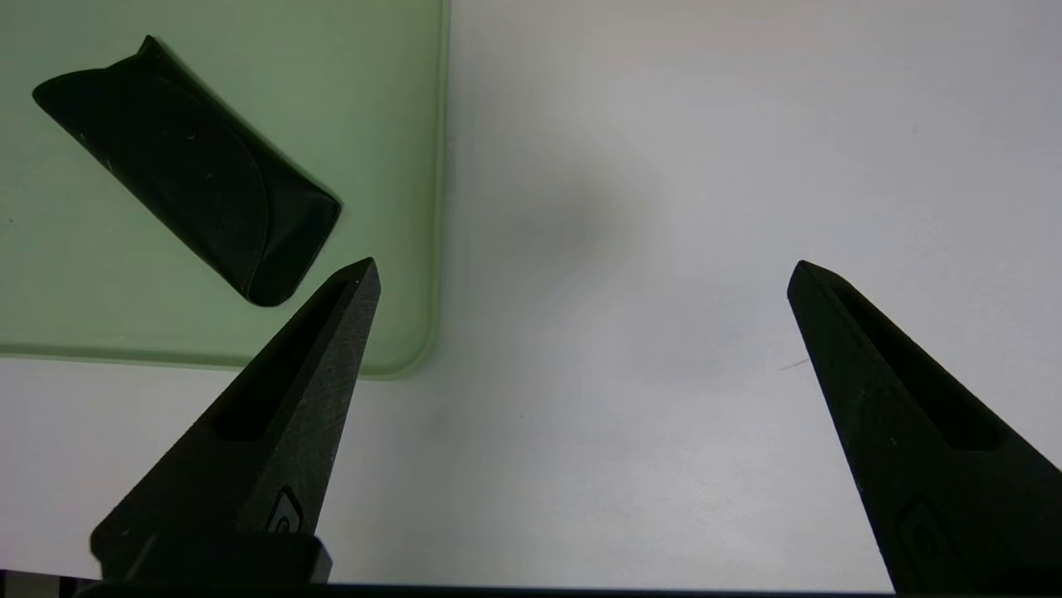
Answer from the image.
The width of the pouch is 71 millimeters.
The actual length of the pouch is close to 163 millimeters.
